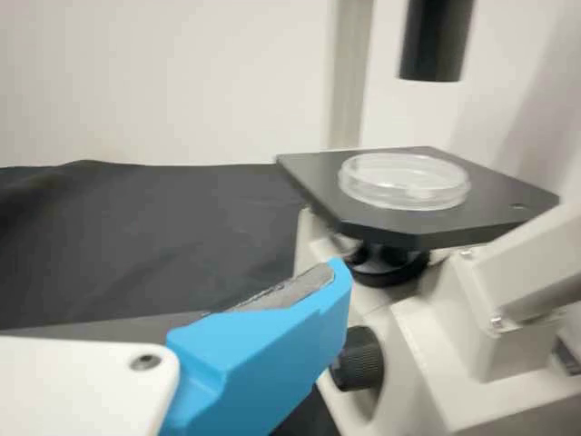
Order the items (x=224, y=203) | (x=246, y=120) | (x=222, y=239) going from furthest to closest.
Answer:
1. (x=246, y=120)
2. (x=224, y=203)
3. (x=222, y=239)

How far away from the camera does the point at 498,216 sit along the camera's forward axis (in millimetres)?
257

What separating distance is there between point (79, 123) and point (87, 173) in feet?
0.46

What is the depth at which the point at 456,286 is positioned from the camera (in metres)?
0.24

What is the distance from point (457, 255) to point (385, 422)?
0.433 feet

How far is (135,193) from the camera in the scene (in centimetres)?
77.7

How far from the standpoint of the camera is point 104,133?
0.91 meters

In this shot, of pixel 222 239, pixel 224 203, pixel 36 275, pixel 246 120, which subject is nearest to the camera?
pixel 36 275

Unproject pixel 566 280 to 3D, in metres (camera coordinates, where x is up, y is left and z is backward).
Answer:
(-0.028, -0.124, -0.181)

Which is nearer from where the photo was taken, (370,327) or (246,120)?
(370,327)

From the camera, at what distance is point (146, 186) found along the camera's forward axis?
32.11 inches

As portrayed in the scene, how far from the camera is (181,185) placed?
825 mm

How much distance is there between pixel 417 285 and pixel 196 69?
0.74m

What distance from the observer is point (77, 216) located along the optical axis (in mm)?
672

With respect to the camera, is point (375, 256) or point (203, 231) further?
point (203, 231)

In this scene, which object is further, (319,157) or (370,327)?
(319,157)

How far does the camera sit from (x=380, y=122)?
2.763 ft

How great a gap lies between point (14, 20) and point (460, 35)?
35.29 inches

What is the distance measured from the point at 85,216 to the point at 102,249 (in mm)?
134

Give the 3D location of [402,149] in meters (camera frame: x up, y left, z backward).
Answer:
(0.070, -0.116, -0.411)

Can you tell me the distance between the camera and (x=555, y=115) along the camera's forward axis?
0.43 metres

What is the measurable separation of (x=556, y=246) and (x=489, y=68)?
398mm

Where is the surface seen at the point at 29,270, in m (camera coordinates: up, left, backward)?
(-0.069, 0.338, -0.518)
